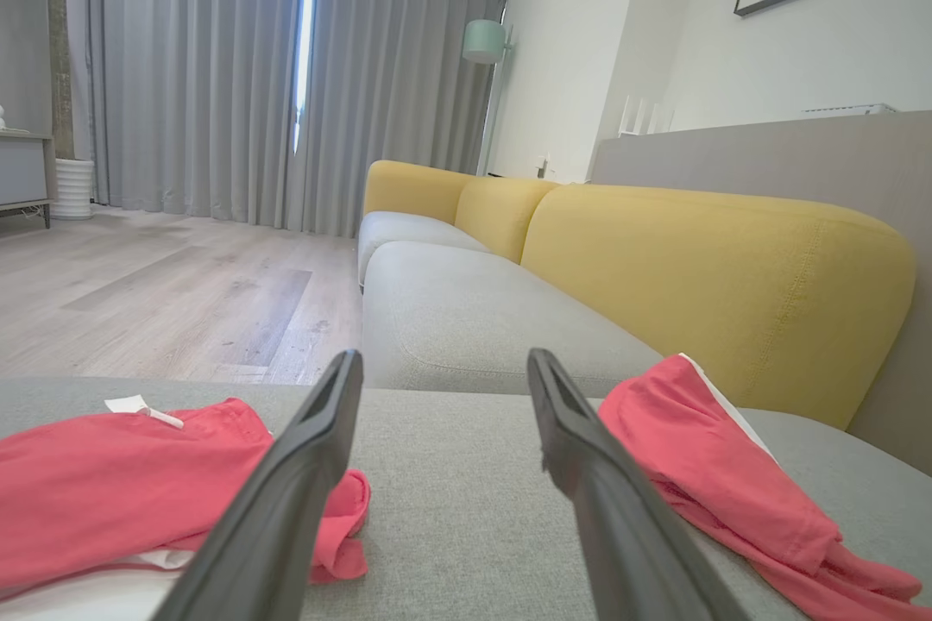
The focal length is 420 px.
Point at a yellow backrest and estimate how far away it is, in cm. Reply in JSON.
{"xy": [758, 283], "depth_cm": 70.7}
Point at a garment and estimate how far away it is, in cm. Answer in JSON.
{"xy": [102, 488], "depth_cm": 19.5}
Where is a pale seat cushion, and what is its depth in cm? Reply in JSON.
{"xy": [459, 311], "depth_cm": 79.8}
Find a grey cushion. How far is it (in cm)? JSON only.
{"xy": [474, 557], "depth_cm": 24.7}
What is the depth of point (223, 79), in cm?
299.5
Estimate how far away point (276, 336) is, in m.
1.412
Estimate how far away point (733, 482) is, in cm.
28.7
